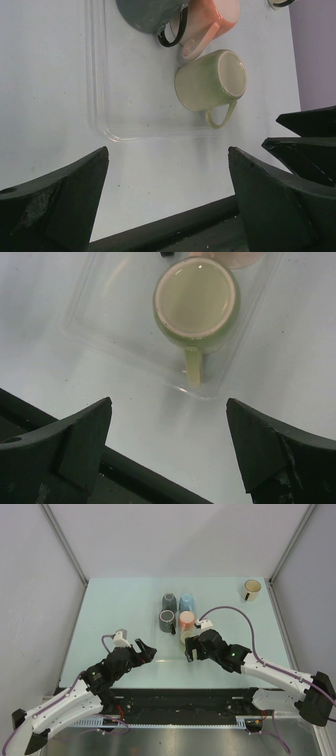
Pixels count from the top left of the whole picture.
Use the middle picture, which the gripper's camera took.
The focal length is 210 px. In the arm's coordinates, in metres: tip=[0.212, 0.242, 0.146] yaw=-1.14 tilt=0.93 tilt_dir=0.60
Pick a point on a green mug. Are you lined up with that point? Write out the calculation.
Green mug: pixel (196, 302)
Going straight down, the gripper lands at: (191, 394)
Offset right in the picture ≈ 0.017 m
Offset up in the picture ≈ 0.088 m
Picture right, in the arm's axes = (cos(yaw), sin(yaw)) = (cos(-1.14), sin(-1.14)) = (0.418, -0.909)
Picture up, in the arm's axes = (-sin(yaw), cos(yaw)) = (0.909, 0.418)
Move = offset right · picture right + offset up · picture up = 0.017 · (0.418, -0.909) + 0.088 · (0.909, 0.418) = (0.087, 0.021) m
Goal = tip + move = (0.212, 0.242) + (0.087, 0.021) = (0.299, 0.263) m
Distance to move = √(0.087² + 0.021²) = 0.089 m
Lined up (within 0.02 m)? 0.089 ≥ 0.02, so no
